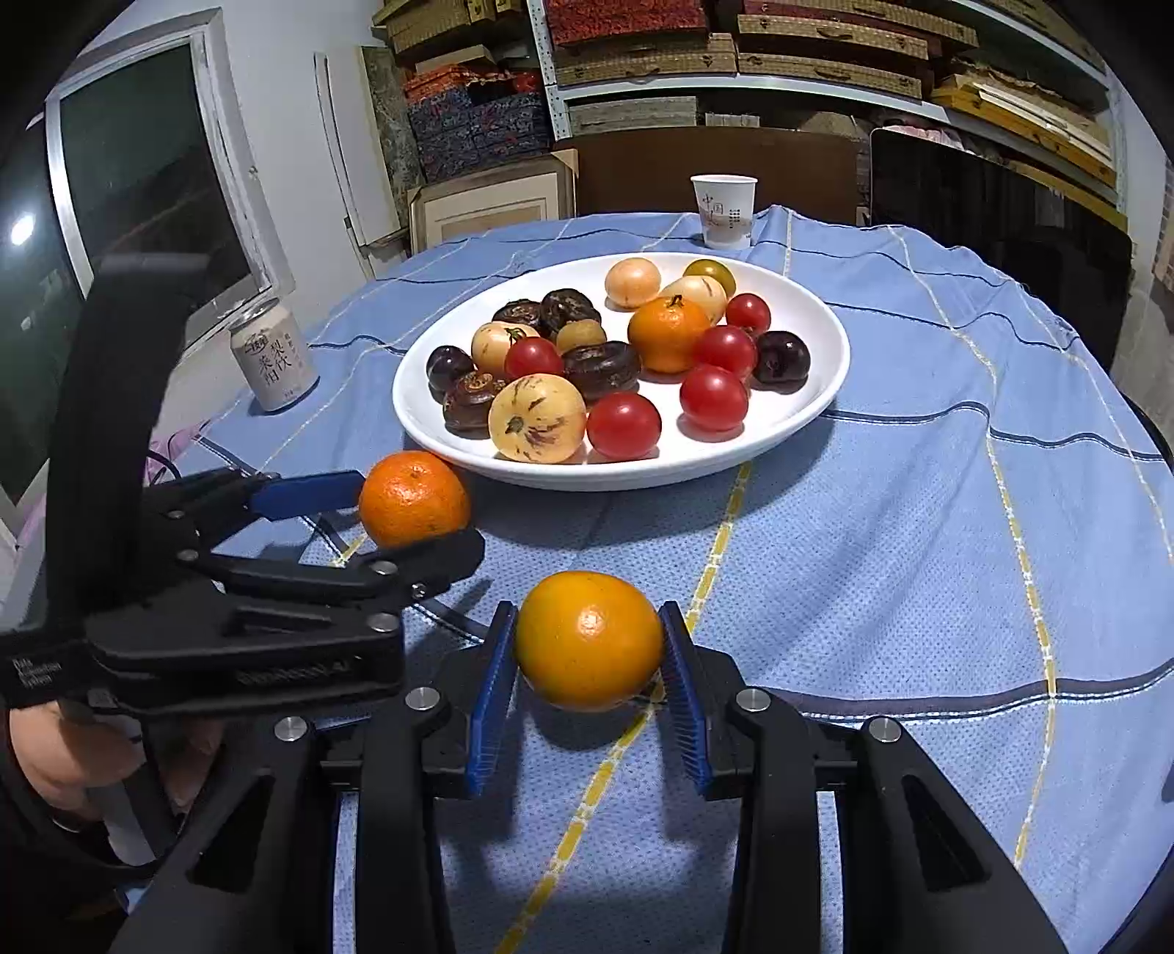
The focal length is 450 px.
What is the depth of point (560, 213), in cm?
117.4
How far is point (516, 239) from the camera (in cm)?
56.1
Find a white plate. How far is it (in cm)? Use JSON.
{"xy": [748, 445], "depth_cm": 15.3}
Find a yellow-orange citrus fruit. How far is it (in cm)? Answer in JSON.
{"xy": [588, 630], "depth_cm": 10.2}
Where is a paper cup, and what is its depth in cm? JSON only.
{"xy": [723, 197], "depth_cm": 37.9}
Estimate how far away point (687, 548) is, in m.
0.17
